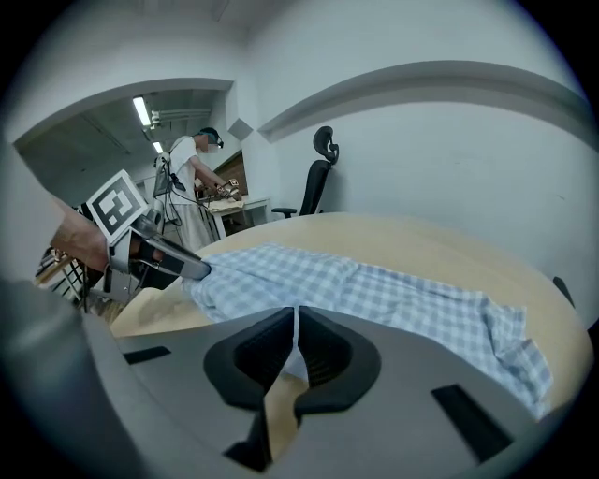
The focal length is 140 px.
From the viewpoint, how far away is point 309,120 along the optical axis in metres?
0.960

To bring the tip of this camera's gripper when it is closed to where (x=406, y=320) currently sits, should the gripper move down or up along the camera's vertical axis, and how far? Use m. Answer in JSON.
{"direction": "down", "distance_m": 0.045}

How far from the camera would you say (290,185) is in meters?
1.369

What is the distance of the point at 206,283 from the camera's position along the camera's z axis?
0.171m

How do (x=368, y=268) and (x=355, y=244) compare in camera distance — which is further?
(x=355, y=244)

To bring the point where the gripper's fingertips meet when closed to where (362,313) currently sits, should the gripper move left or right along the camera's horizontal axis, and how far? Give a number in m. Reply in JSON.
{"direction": "right", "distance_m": 0.085}

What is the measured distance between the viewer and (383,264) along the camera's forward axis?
9.25 inches

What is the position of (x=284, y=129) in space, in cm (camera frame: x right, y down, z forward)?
(-13.3, -103.6, 118.2)

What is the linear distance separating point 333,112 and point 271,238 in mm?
1021

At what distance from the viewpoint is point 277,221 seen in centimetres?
56.8

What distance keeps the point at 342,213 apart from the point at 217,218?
983mm

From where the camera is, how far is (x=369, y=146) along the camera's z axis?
734 mm

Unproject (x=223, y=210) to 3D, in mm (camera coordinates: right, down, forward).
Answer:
(-614, -218, 1082)

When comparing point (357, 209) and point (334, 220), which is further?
point (357, 209)

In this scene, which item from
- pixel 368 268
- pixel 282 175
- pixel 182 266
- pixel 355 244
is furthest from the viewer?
pixel 282 175

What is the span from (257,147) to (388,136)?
4.069 feet

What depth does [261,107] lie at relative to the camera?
1.079 metres

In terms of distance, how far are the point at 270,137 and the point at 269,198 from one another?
710mm

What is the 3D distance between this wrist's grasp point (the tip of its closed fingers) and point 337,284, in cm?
11.2

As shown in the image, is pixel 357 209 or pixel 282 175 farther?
pixel 282 175

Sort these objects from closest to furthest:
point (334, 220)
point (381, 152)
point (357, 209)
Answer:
point (334, 220)
point (381, 152)
point (357, 209)

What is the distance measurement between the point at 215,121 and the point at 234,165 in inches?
46.45

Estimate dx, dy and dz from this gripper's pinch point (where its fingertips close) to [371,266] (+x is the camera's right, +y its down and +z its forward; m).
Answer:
(0.134, -0.002, 0.121)

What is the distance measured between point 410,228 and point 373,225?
11.8 centimetres

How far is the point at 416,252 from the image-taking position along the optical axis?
0.833 feet

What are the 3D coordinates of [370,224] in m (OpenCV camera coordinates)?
(0.240, -0.041, 0.441)

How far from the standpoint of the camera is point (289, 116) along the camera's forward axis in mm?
1020
